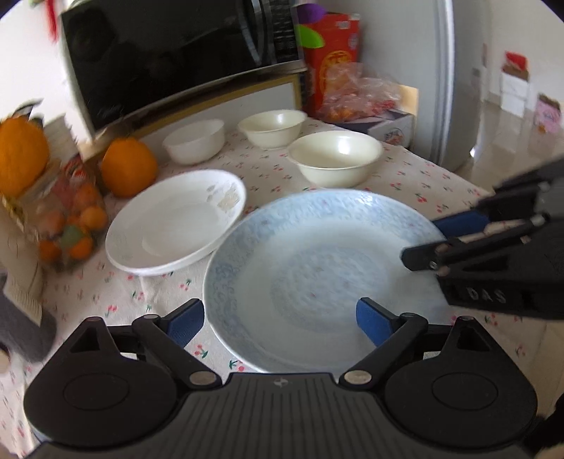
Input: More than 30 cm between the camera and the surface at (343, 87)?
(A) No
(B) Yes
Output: B
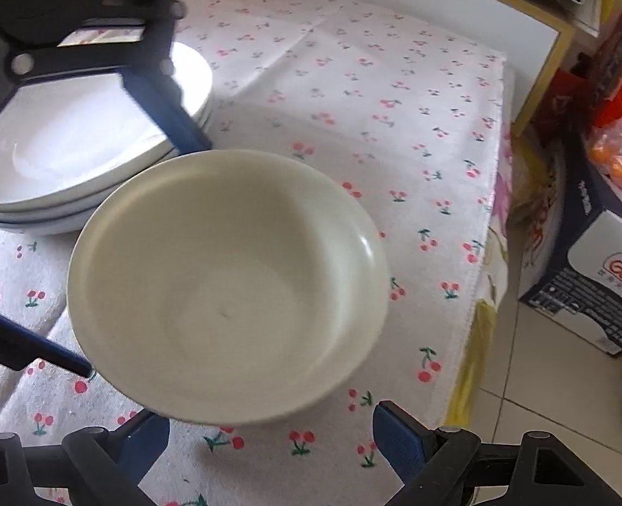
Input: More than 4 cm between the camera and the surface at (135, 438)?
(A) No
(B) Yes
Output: B
